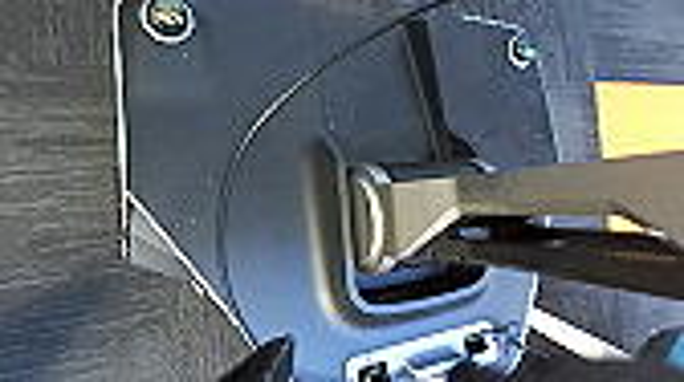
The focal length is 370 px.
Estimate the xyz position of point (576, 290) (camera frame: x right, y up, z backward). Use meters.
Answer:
(0.694, -0.260, -1.056)

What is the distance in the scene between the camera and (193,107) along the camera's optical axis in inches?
15.66

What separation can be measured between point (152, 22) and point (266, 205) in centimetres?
22.7

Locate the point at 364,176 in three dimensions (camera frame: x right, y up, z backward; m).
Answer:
(0.029, 0.027, -0.395)

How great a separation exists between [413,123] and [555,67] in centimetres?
76.2

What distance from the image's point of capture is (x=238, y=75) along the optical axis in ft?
1.39

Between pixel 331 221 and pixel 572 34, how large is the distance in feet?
3.54

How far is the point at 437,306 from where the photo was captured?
0.48m

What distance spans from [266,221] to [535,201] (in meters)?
0.27

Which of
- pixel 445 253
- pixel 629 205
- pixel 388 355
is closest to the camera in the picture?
pixel 629 205

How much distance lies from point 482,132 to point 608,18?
0.97m

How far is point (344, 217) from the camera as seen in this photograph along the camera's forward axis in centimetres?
40.6

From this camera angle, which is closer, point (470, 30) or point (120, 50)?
point (120, 50)

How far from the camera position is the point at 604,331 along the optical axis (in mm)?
1091

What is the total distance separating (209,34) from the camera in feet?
1.37

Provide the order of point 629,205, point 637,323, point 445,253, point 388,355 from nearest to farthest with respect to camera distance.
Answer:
point 629,205 → point 445,253 → point 388,355 → point 637,323

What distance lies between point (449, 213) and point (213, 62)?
0.31 meters

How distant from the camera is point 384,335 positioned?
443 mm

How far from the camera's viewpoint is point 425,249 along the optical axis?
0.34m

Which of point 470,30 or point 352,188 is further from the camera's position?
point 470,30

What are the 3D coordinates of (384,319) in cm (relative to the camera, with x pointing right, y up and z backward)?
(5.8, -14.3, -44.4)

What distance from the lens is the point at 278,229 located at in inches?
16.26
